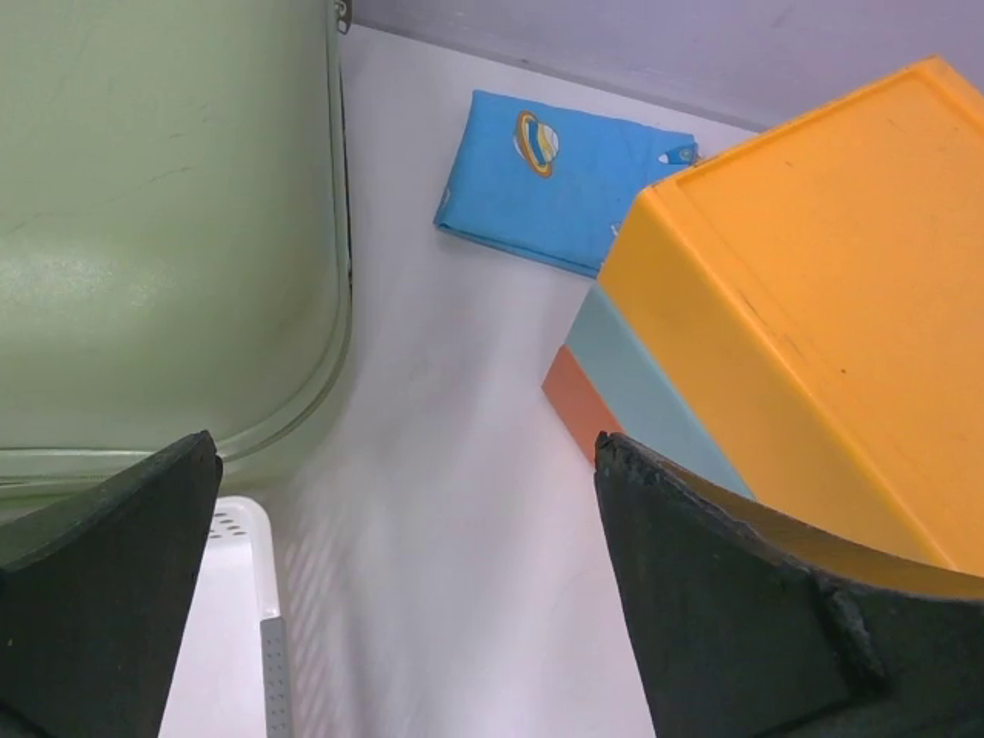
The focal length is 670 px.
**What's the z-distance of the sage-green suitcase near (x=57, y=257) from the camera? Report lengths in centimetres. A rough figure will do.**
24

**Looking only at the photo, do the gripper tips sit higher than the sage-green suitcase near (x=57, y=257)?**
no

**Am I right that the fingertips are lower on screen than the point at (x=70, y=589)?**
no

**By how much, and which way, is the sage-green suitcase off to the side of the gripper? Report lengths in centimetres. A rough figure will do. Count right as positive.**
-13

